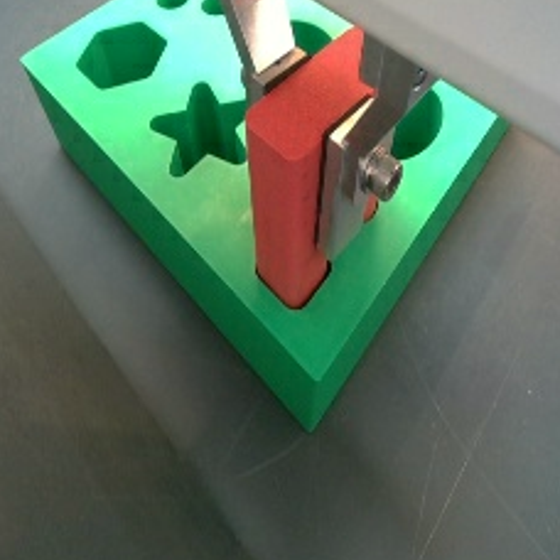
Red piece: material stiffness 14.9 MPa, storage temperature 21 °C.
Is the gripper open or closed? Closed on the red piece
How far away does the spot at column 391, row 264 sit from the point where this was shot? approx. 164 millimeters
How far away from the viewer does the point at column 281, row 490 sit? approx. 175 millimeters
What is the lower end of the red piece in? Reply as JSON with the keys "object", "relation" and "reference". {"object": "red piece", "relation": "in", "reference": "hole in the green block"}
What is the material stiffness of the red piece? The material stiffness of the red piece is 14.9 MPa.
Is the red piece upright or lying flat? The red piece is upright.
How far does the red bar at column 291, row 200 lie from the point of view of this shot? approx. 121 millimeters
